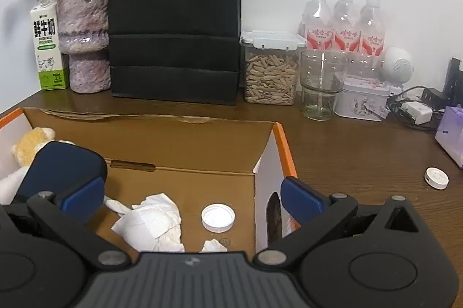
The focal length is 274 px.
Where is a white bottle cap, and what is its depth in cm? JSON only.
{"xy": [217, 217], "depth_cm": 23.6}
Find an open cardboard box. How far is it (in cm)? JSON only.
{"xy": [156, 135], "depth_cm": 30.5}
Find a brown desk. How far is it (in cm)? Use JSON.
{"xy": [358, 153], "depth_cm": 34.1}
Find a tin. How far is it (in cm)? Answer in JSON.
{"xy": [363, 102], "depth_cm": 43.1}
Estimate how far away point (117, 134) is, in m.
0.312
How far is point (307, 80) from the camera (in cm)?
45.3
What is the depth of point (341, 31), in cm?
47.1
